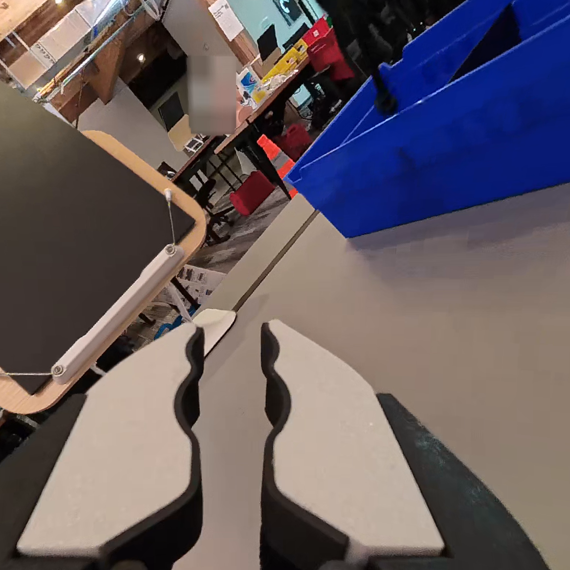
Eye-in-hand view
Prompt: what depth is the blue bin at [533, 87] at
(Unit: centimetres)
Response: 27.9 cm

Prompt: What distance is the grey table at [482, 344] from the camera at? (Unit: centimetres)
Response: 24.9 cm

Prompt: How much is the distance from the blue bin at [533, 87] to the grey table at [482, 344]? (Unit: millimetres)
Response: 153 mm

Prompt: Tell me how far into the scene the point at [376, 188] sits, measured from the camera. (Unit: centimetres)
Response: 40.4 cm

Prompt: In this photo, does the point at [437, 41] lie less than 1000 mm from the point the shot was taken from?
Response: Yep

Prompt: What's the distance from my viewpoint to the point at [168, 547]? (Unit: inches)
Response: 2.4 in

